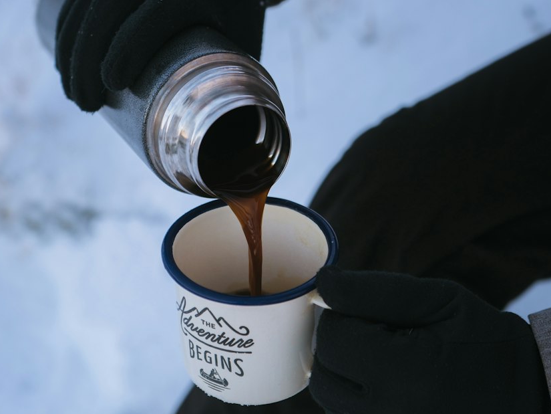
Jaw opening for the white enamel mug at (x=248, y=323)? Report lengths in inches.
3.0 in
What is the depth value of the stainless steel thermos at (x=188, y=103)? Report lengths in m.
0.493 m
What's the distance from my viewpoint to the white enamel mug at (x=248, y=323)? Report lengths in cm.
47.1 cm
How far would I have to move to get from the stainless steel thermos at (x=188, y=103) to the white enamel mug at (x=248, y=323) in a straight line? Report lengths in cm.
11.5 cm
